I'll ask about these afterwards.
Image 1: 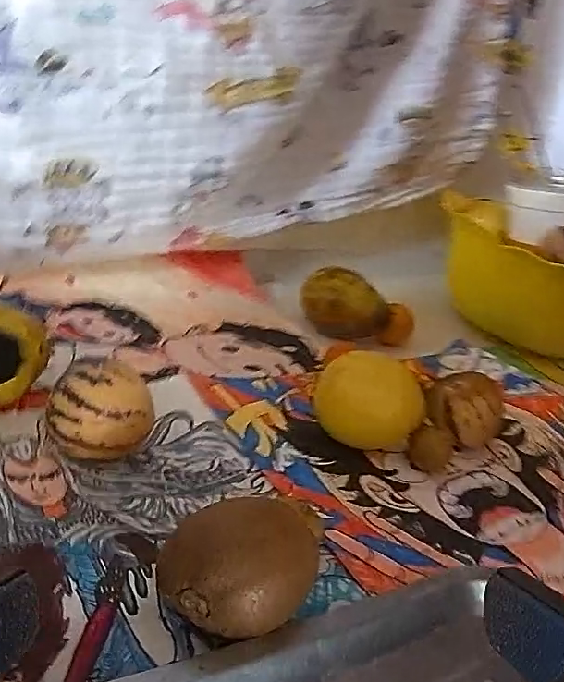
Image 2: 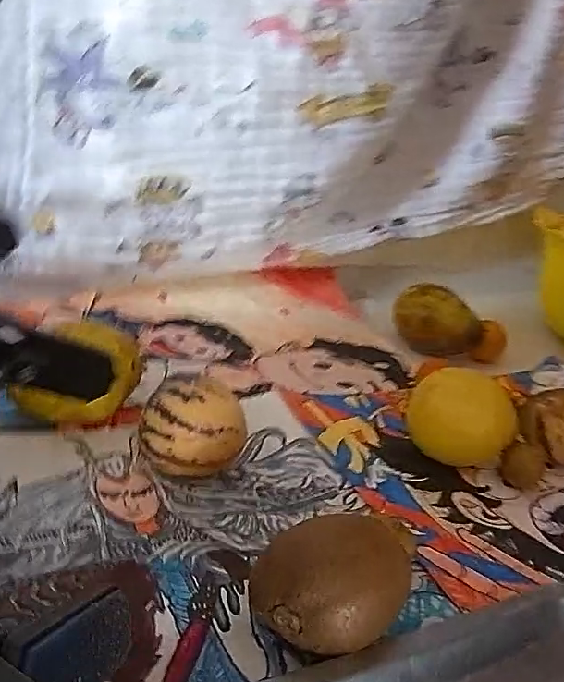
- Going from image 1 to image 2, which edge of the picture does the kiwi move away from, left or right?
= left
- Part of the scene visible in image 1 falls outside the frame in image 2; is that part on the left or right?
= right
